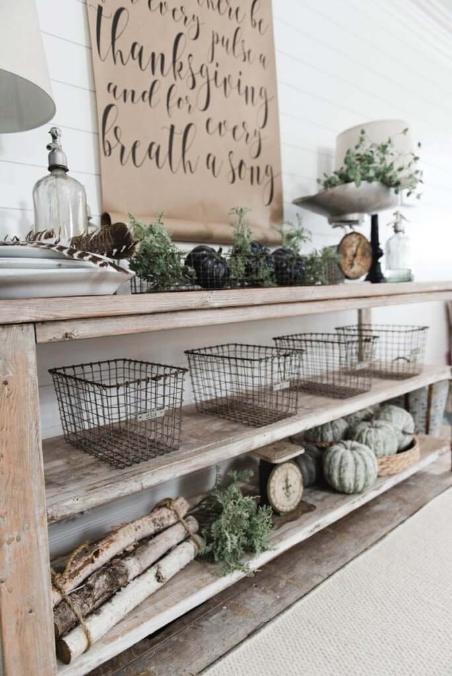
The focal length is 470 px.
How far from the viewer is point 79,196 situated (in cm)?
116

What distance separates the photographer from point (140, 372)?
1467 mm

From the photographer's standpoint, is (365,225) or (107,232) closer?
(107,232)

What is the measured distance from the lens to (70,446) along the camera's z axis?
4.08 feet

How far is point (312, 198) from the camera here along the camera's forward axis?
1838mm

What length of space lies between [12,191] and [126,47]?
0.60 metres

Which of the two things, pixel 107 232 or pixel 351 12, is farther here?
pixel 351 12

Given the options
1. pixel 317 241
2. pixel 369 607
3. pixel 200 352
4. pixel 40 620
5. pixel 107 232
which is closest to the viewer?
pixel 40 620

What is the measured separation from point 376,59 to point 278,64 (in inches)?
32.6

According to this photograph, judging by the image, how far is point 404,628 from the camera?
1159 mm

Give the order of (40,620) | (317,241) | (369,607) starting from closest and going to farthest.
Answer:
(40,620), (369,607), (317,241)

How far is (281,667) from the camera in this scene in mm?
1054

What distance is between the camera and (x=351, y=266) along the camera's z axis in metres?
1.87

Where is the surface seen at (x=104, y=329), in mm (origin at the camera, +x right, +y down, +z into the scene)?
(-225, -17, 877)

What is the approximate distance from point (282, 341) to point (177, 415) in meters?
0.69

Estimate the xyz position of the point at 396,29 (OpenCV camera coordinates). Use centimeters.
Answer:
(93, -169, 258)

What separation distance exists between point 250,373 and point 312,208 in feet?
2.34

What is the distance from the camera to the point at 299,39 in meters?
2.06

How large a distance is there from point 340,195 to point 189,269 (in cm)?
83

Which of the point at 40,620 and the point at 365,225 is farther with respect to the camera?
the point at 365,225

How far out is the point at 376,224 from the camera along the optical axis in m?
1.97

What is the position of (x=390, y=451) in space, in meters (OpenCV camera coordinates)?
(0.63, 0.43, 1.80)

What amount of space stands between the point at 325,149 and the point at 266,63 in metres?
0.49
